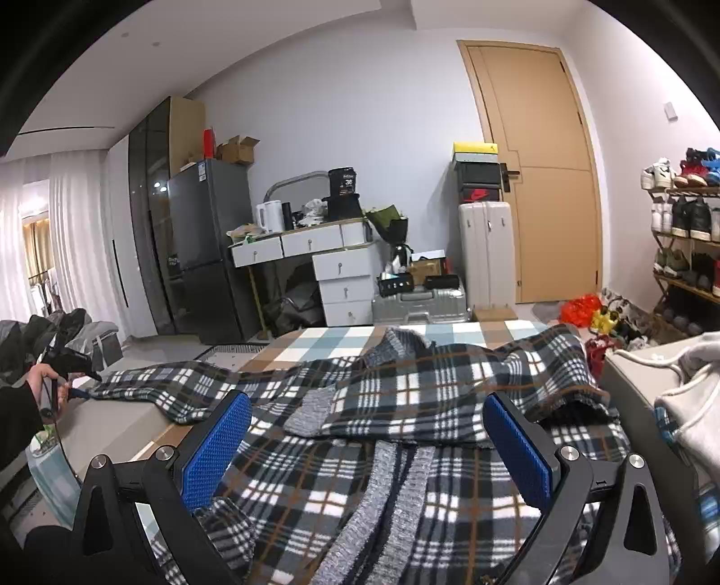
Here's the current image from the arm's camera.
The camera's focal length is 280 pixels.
range to the spot at x=476, y=235 (m): 1.23
depth of the spot at x=491, y=91 (m): 1.28
straight-line distance the spot at x=158, y=140 to the spot at x=292, y=96 (m): 1.12
